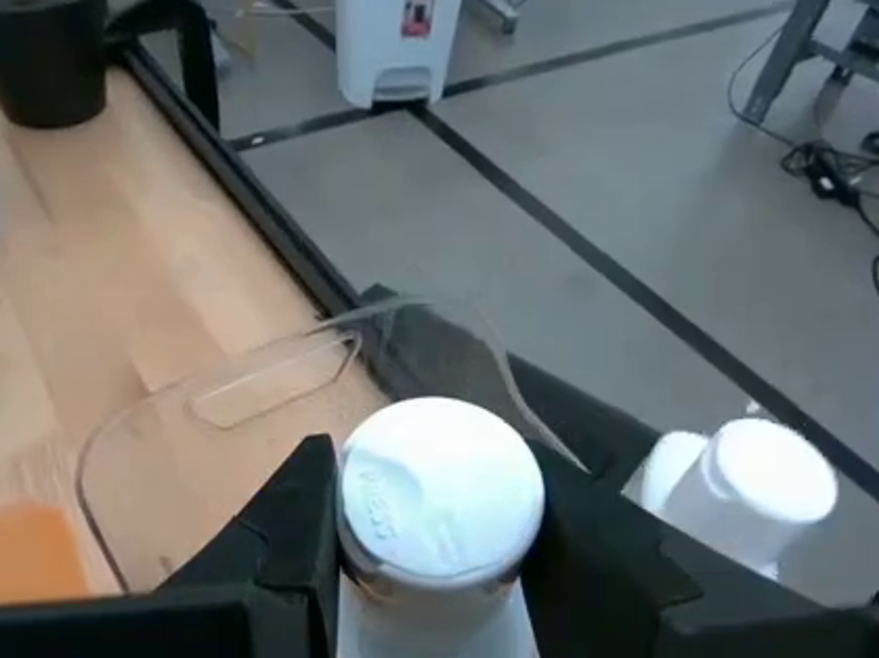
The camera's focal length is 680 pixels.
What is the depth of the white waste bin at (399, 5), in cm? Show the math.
Physical span ≈ 35.5 cm
Edges: (338, 39), (452, 39)
Span in the image = 452 - 338 = 114 px
Depth = focal length × physical span / span in the image = 680 × 35.5 / 114 = 211.8 cm
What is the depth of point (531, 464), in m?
0.087
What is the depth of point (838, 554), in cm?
126.9
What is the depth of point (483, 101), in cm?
231.7
